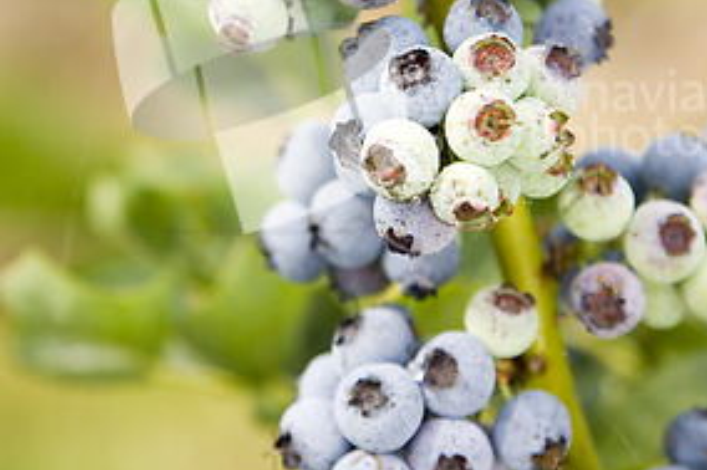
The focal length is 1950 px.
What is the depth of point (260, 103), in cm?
30.0
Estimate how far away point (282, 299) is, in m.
0.347
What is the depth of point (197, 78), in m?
0.278
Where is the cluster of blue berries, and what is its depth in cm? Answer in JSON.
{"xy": [419, 414], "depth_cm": 25.4}
